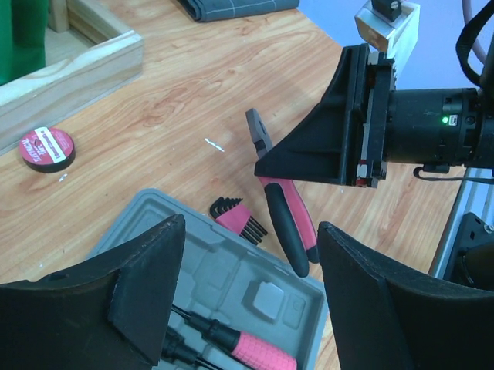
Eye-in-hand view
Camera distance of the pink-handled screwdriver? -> Approx. 0.235 m
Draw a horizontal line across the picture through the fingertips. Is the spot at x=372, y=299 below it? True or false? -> True
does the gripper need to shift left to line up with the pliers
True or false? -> False
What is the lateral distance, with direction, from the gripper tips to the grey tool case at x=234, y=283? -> 0.016 m left
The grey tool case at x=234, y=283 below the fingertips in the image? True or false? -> True
